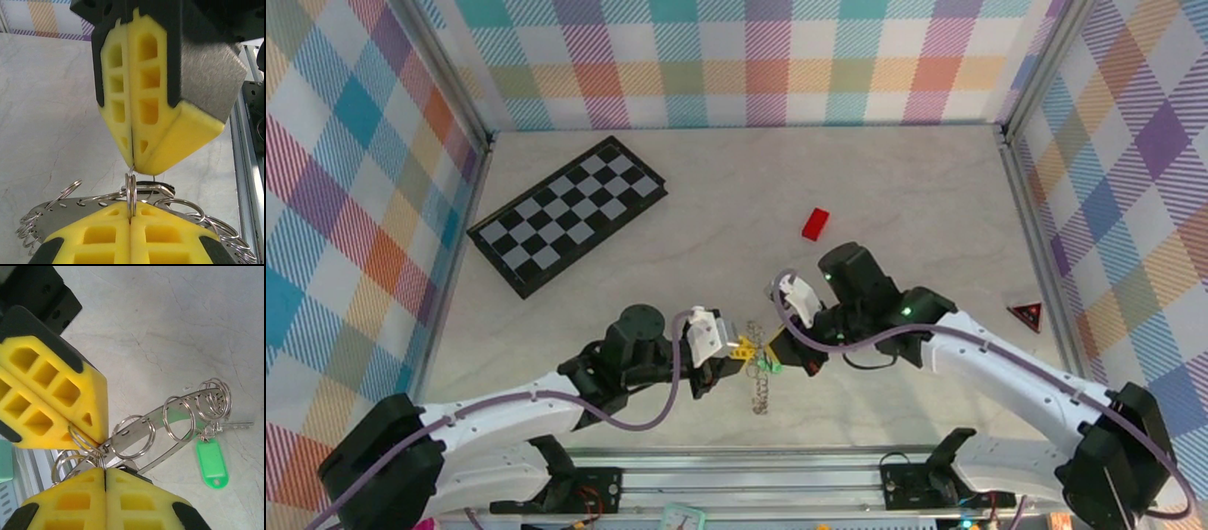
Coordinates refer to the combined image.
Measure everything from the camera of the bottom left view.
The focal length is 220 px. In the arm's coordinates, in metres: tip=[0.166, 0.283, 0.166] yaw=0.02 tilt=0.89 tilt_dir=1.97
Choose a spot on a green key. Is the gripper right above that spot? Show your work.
Green key: pixel (210, 459)
Where the gripper would land: (167, 477)
Gap right in the picture: about 0.043 m
Gap up in the picture: about 0.015 m
Picture right, in the arm's axes = (cos(yaw), sin(yaw)) = (cos(0.02), sin(0.02)) = (1.000, 0.020)
Picture up, in the arm's axes = (-sin(yaw), cos(yaw)) = (-0.020, 1.000)
Move = gap right * picture right + gap up * picture up = 0.043 * (1.000, 0.020) + 0.015 * (-0.020, 1.000) = (0.043, 0.016) m
Goal = tip + move = (0.166, 0.283) + (0.043, 0.016) = (0.209, 0.299) m
Distance to move = sqrt(0.043^2 + 0.016^2) = 0.046 m
Lined up (within 0.02 m)? 0.046 >= 0.02, so no
